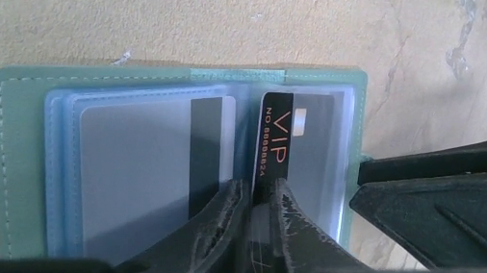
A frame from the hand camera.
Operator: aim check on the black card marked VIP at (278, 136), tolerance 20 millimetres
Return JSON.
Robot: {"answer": true}
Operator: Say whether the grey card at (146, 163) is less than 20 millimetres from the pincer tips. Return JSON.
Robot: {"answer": false}
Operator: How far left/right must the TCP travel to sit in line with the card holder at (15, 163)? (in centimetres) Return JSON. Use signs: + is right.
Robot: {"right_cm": -6.1}
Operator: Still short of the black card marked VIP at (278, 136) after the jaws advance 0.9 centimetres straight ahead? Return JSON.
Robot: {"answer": true}
